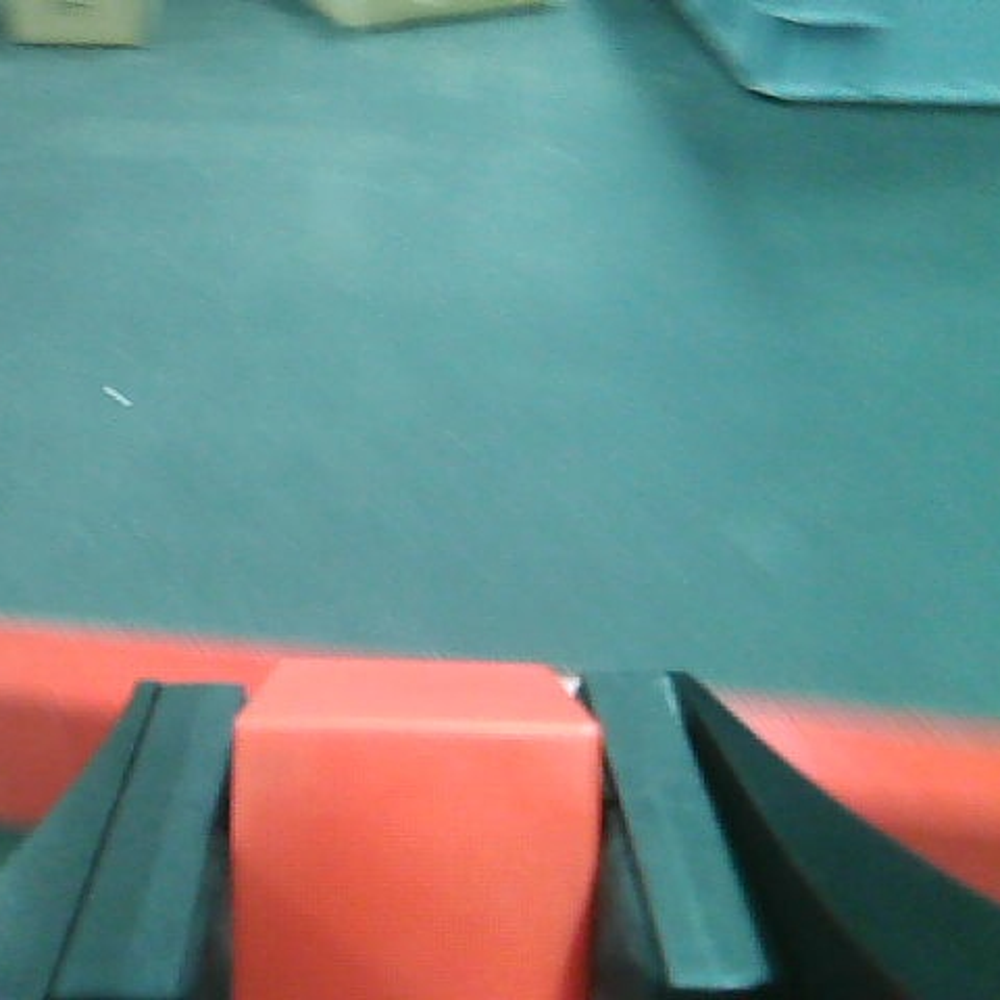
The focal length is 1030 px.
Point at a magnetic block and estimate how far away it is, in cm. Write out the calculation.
Location: (415, 801)
Edges: (234, 830), (598, 830)
Size in the image = 598 - 234 = 364 px
True size ≈ 3.2 cm
Depth = focal length · true size / size in the image = 1030 · 3.2 / 364 = 9.1 cm
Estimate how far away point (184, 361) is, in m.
0.573
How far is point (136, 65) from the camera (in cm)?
90.2
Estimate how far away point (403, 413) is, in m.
0.544
